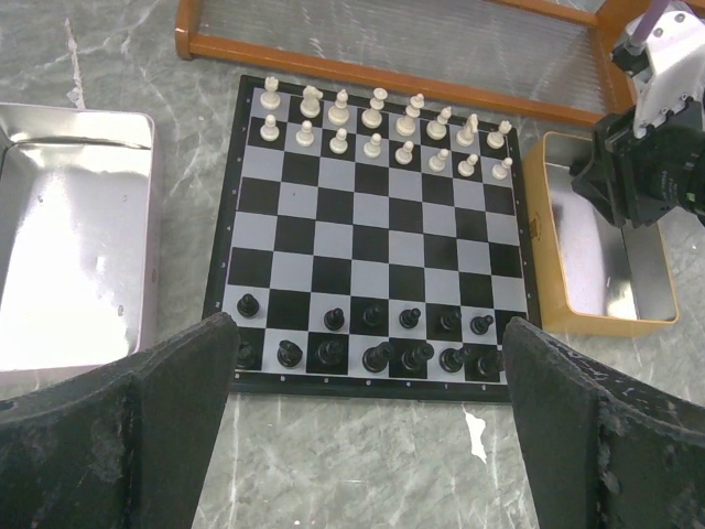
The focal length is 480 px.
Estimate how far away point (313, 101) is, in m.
0.430
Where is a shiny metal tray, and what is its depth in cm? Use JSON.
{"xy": [40, 302], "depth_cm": 33.4}
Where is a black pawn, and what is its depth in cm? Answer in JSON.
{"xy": [247, 305], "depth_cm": 34.7}
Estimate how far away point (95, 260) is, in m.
0.355
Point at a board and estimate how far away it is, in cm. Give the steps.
Pixel: (355, 231)
Opposite edges: (216, 229), (533, 280)
Apparent size = √((533 − 216)² + (280 − 229)²) = 321 px
Actual size ≈ 27.8 cm
Distance = focal length × actual size ÷ apparent size = 480 × 27.8 ÷ 321 = 41.6 cm
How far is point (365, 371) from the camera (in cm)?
36.1
